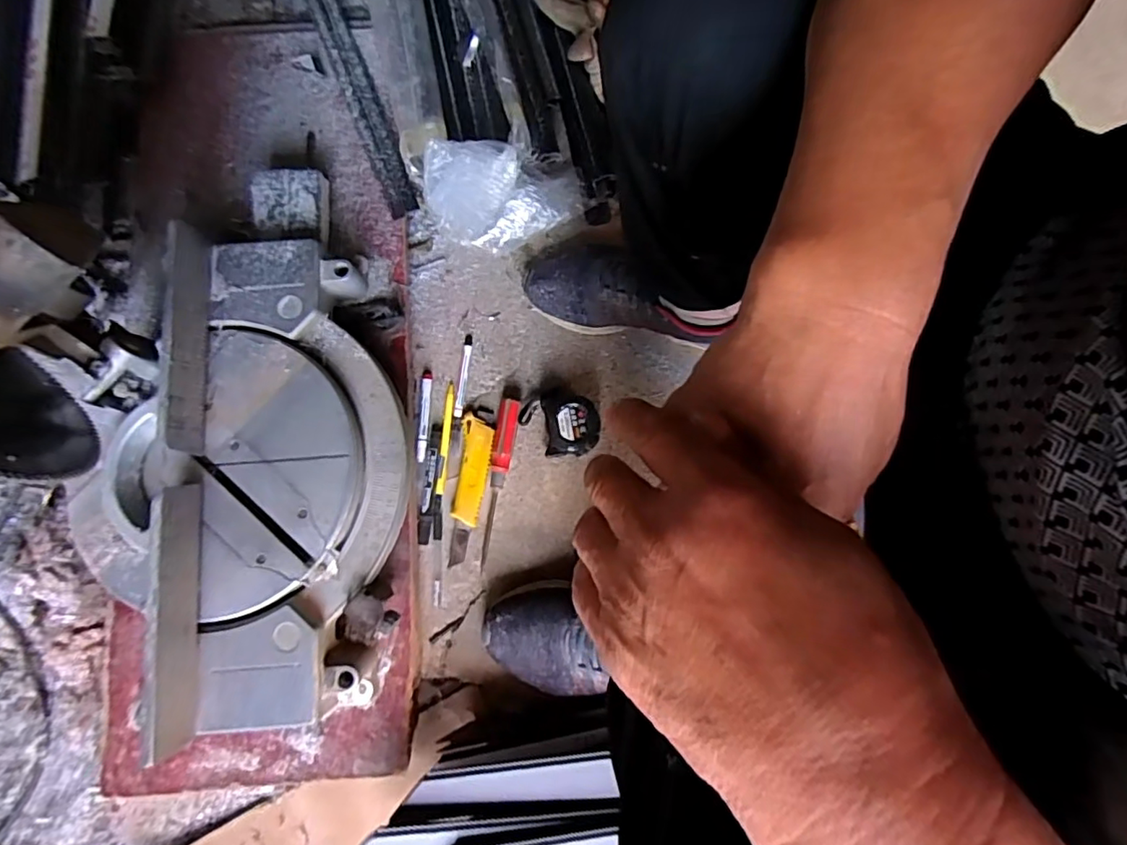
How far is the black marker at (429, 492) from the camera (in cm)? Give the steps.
Opposite edges: (438, 425), (425, 545)
Physical span across the line of sight: about 14.0 cm
Span in the image = sqrt((438 - 425)^2 + (545 - 425)^2) = 121 px
Focal length: about 580 px
Distance = focal length * physical span / span in the image = 580 * 14.0 / 121 = 67.1 cm
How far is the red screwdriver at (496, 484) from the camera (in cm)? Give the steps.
Opposite edges: (513, 386), (482, 572)
Physical span across the line of sight: about 22.0 cm
Span in the image = sqrt((513 - 482)^2 + (572 - 386)^2) = 189 px
Distance = focal length * physical span / span in the image = 580 * 22.0 / 189 = 67.5 cm
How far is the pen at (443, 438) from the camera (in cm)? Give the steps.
Opposite edges: (451, 383), (439, 495)
Physical span across the line of sight: about 13.4 cm
Span in the image = sqrt((451 - 439)^2 + (495 - 383)^2) = 113 px
Distance = focal length * physical span / span in the image = 580 * 13.4 / 113 = 68.8 cm
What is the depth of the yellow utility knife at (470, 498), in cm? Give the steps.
Opposite edges: (476, 414), (457, 565)
Physical span across the line of sight: about 17.7 cm
Span in the image = sqrt((476 - 457)^2 + (565 - 414)^2) = 152 px
Distance = focal length * physical span / span in the image = 580 * 17.7 / 152 = 67.5 cm
